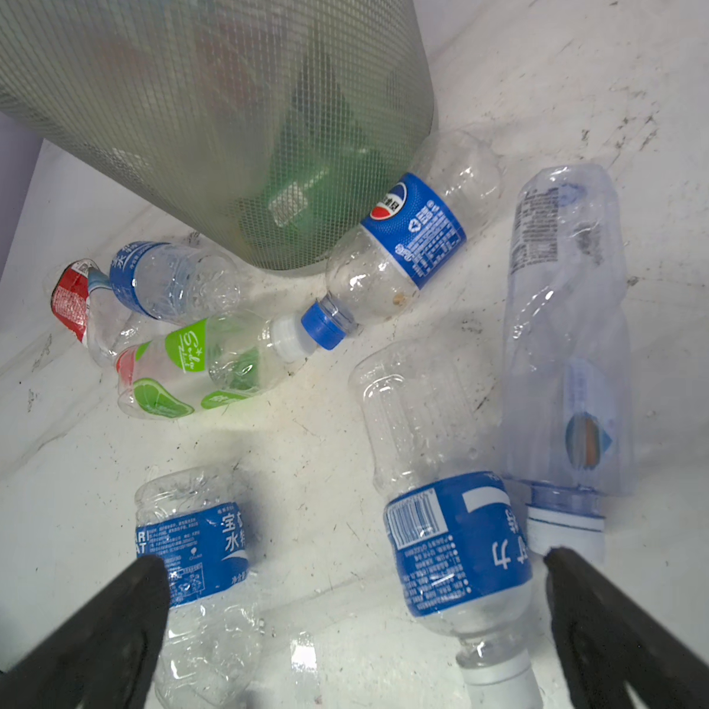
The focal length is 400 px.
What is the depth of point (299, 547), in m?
0.272
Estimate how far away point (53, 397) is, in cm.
45.3
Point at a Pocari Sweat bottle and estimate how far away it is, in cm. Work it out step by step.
Location: (462, 555)
Opposite edges: (392, 545), (512, 513)
Span in the image = sqrt((512 - 392)^2 + (545 - 513)^2) = 124 px
Real span ≈ 5.8 cm
Depth = focal length * real span / span in the image = 400 * 5.8 / 124 = 18.7 cm
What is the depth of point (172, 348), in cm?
29.6
